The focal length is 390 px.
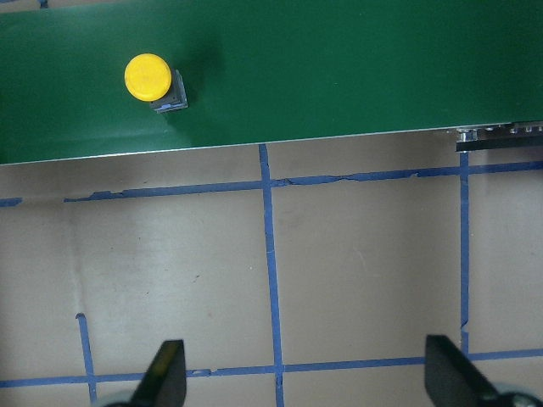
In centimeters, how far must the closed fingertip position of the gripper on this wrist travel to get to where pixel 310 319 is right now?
35.2

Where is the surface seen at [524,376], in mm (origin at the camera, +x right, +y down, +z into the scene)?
(324, 224, 504)

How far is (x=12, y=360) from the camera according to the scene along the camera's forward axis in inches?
20.17

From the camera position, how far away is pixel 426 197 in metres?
0.48

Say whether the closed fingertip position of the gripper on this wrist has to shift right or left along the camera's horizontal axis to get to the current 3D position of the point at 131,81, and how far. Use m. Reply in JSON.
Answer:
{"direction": "left", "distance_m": 0.137}

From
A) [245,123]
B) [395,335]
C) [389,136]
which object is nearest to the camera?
[245,123]

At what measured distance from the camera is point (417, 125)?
15.56 inches

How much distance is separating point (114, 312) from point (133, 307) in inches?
1.03

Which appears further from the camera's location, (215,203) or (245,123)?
(215,203)

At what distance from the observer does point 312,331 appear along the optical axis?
50.1 cm

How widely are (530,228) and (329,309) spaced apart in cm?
26.5

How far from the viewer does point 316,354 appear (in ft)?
1.66

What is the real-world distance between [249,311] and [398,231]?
0.21 metres

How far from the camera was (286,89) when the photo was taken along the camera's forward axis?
39.5 centimetres

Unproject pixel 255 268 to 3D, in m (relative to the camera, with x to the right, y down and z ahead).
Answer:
(-0.022, 0.081, 0.492)

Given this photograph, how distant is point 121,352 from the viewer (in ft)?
1.67

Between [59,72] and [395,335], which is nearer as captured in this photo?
[59,72]

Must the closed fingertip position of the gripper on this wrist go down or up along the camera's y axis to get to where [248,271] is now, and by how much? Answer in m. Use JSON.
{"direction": "down", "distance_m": 0.028}

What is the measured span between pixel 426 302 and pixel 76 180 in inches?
18.01

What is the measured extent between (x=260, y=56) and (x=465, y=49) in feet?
0.67

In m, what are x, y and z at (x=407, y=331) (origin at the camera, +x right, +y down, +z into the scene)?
(0.170, 0.161, 0.499)

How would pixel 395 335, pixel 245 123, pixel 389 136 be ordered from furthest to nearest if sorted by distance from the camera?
pixel 395 335
pixel 389 136
pixel 245 123

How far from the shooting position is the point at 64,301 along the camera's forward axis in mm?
501

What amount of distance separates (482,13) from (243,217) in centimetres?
33.1

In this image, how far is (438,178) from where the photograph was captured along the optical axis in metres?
0.47

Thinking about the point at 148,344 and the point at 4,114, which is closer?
the point at 4,114

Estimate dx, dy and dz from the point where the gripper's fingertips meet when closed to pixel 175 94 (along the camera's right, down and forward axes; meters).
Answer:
(-0.103, -0.160, 0.208)
